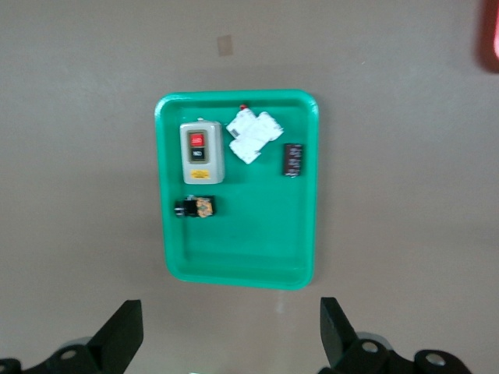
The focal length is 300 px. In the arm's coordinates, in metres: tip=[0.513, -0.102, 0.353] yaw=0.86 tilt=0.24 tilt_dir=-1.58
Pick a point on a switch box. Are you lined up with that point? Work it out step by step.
Switch box: at (201, 153)
Spot straight below the gripper: (284, 177)
Error right in the image: about -0.124 m
Error up in the image: about 0.045 m
Image right, in the arm's axes = (cos(yaw), sin(yaw)) = (cos(0.86), sin(0.86)) = (0.652, 0.758)
Image up, in the arm's axes = (-sin(yaw), cos(yaw)) = (-0.758, 0.652)
Move = error right * image right + error up * image up = -0.124 * (0.652, 0.758) + 0.045 * (-0.758, 0.652) = (-0.115, -0.065) m
Target = tip + move = (0.513, -0.102) + (-0.115, -0.065) = (0.398, -0.167) m
Length of the move = sqrt((-0.115)^2 + (-0.065)^2) = 0.132 m
Lined up (within 0.02 m)? 0.132 >= 0.02, so no
